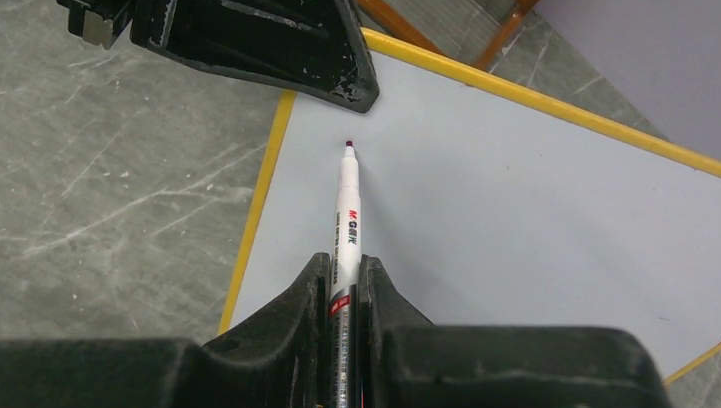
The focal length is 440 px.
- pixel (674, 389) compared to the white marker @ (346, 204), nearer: The white marker @ (346, 204).
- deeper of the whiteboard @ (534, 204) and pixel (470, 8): Pixel (470, 8).
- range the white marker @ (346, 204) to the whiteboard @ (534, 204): 112 mm.
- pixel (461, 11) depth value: 528 mm.
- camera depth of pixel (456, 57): 507 mm.
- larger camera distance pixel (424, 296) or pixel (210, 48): Pixel (424, 296).
